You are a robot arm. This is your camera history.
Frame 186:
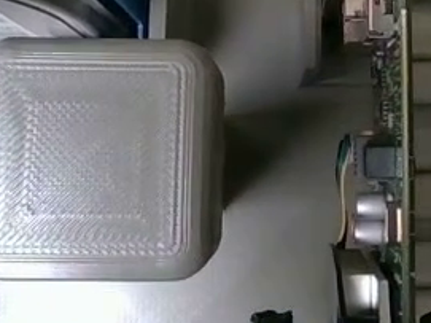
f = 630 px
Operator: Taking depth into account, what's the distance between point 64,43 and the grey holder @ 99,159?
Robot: 15 mm
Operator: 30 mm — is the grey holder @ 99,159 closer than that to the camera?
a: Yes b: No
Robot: b
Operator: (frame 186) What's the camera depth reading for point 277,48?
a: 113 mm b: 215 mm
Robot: b
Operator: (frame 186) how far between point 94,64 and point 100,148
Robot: 10 mm
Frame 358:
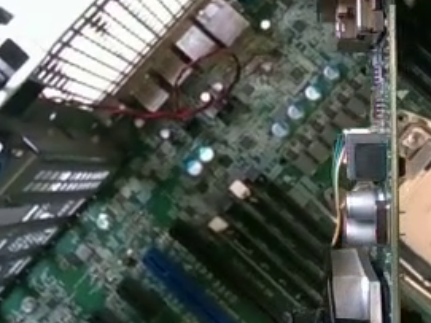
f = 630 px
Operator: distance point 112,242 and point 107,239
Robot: 3 mm
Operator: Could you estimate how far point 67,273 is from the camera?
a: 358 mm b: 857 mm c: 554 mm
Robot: a
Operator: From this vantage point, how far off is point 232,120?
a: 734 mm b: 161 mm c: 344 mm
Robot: c
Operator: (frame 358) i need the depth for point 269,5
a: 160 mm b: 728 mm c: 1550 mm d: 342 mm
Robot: d
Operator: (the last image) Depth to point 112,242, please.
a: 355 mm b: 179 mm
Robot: a
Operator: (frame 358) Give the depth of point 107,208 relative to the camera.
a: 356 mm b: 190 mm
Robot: a
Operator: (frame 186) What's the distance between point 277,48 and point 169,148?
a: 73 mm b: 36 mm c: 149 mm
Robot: c
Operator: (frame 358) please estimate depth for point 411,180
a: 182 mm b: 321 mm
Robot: b
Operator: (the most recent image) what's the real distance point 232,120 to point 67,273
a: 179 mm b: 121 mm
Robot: b
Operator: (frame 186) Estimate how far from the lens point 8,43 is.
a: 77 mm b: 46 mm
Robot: a
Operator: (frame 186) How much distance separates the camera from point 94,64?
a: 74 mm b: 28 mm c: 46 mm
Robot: a
